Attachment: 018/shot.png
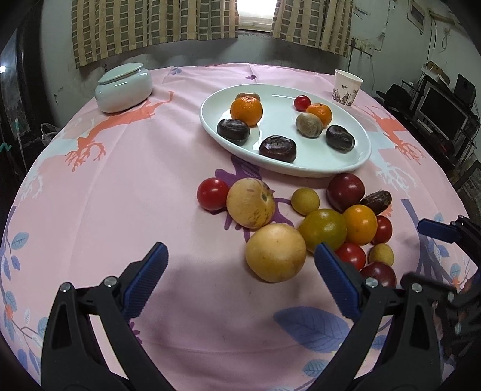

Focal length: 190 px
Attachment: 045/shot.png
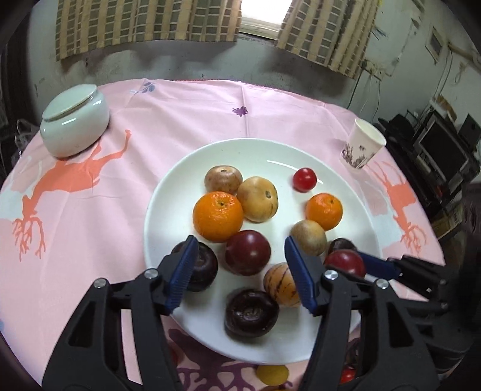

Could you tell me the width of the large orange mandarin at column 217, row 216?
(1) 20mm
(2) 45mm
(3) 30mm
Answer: 2
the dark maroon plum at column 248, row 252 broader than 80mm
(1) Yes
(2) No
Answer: 2
